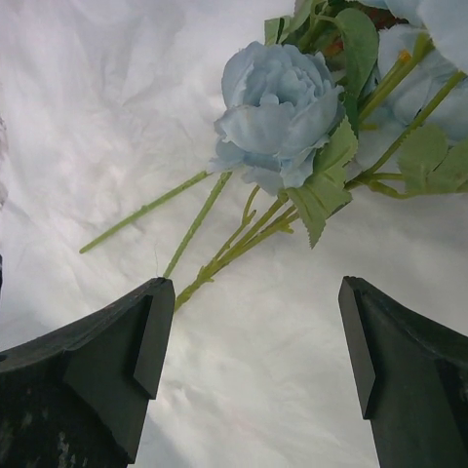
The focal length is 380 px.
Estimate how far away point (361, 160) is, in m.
0.150
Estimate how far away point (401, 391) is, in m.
0.086
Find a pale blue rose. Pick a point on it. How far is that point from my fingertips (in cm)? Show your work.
Where the fingertips would meet: pixel (256, 287), depth ~ 14.9 cm
Pale blue rose: pixel (273, 107), depth ~ 12.9 cm
Forward = object depth - fingertip depth = 12.9 - 14.9 = -2.0 cm
Right of the fingertips ~ 0.7 cm
Down from the fingertips ~ -6.3 cm
Straight-line distance = sqrt(forward**2 + right**2 + down**2) = sqrt((-2.0)**2 + 0.7**2 + (-6.3)**2) = 6.6 cm
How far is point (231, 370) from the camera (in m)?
0.312
